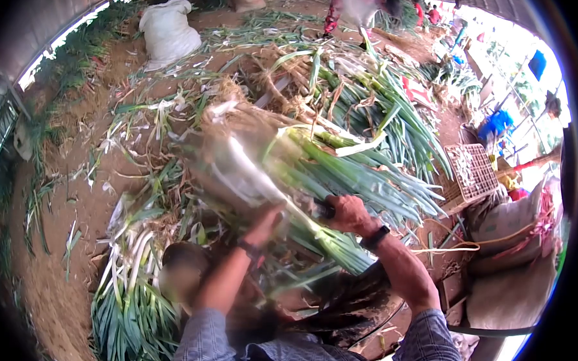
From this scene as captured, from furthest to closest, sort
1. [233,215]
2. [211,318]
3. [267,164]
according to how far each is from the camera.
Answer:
[233,215] > [267,164] > [211,318]

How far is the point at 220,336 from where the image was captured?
9.25 inches

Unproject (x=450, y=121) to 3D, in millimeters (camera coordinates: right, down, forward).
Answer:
(1425, -485, 1241)

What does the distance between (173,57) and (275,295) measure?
6.330 ft

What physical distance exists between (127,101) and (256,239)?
155.6 cm

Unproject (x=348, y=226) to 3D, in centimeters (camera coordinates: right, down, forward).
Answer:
(13.6, 10.4, 43.0)

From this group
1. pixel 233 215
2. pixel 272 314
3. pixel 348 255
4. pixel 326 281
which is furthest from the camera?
pixel 233 215

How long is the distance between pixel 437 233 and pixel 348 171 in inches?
32.54

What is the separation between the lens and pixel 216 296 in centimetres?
34.7

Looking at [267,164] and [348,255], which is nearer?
[348,255]

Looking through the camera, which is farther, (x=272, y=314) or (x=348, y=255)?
(x=348, y=255)

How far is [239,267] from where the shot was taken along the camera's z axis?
41.8 centimetres

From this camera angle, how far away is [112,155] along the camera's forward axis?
36.63 inches

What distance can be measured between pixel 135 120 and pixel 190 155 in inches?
23.94

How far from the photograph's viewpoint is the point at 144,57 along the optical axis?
1.236 meters

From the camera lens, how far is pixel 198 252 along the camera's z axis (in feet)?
1.289

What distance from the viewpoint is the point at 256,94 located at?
122.4 cm

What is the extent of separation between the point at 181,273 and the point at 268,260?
50.5 cm

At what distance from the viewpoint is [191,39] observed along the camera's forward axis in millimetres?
1340

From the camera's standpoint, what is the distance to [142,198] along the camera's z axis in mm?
845

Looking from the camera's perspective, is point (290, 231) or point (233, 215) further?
point (233, 215)

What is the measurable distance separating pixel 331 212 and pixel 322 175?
180 millimetres

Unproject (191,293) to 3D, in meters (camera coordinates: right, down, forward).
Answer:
(-0.207, 0.253, 0.343)
